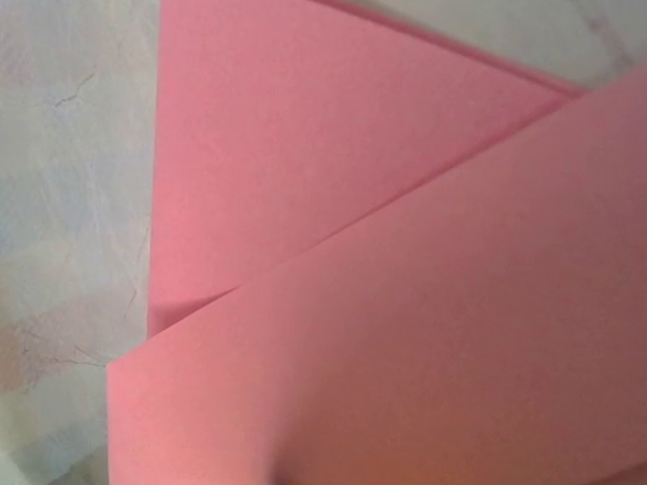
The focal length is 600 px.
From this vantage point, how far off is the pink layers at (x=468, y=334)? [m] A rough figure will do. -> approximately 0.06 metres
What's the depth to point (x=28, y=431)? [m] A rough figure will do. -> approximately 0.18 metres
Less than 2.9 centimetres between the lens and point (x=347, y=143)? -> no
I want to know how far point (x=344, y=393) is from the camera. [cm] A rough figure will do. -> approximately 7 centimetres
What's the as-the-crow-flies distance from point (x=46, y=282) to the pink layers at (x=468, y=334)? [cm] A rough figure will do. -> approximately 11 centimetres
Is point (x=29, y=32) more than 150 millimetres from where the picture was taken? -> no
